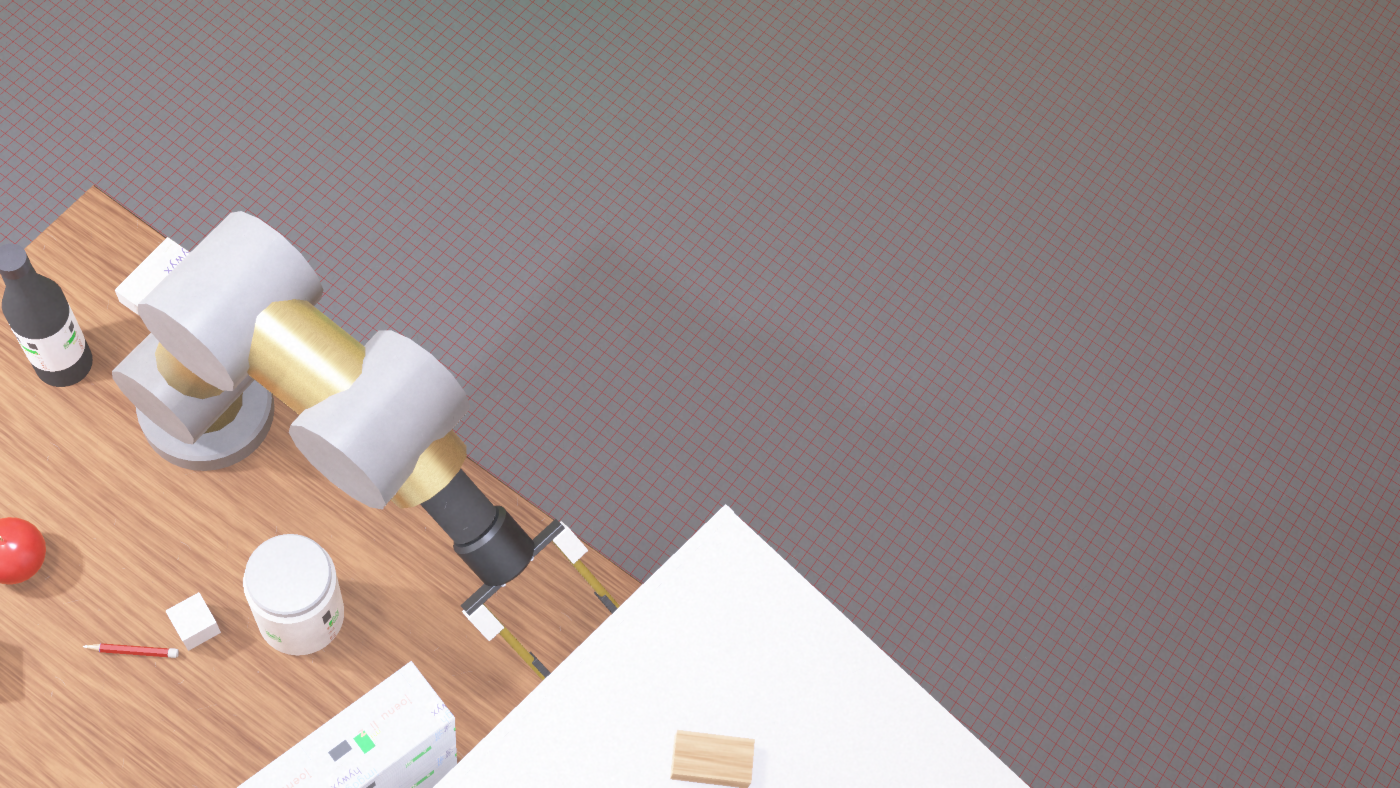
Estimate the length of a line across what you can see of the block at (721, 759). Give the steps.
Real span ≈ 5.7 cm
Edges: (672, 754), (752, 763)
Apparent span = √((752 − 672)² + (763 − 754)²) = 81 px
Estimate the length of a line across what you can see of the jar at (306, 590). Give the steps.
Real span ≈ 8.4 cm
Edges: (251, 609), (337, 580)
Apparent span = √((337 − 251)² + (609 − 580)²) = 91 px
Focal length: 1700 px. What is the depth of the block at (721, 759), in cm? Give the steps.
Distance from the camera = focal length × real span / apparent span = 1700 × 5.7 / 81 = 119.6 cm
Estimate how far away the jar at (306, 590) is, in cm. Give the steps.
Distance from the camera = focal length × real span / apparent span = 1700 × 8.4 / 91 = 156.9 cm
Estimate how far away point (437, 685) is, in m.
1.721
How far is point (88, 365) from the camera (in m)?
1.808
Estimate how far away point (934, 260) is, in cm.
306.4
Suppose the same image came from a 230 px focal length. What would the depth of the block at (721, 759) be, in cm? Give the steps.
Distance from the camera = focal length × real span / apparent span = 230 × 5.7 / 81 = 16.2 cm
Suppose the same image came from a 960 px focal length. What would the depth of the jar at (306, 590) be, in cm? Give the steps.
Distance from the camera = focal length × real span / apparent span = 960 × 8.4 / 91 = 88.6 cm
